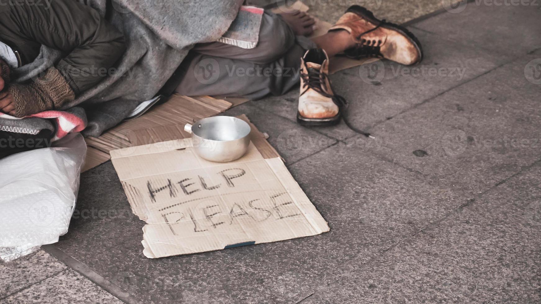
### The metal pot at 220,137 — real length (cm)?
approximately 14.0 cm

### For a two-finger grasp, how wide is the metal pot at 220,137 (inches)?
approximately 3.8 in

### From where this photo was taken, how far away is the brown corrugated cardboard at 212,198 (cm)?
approximately 149.8 cm

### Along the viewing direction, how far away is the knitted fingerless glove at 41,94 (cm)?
approximately 155.5 cm

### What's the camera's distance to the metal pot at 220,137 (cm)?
approximately 165.6 cm

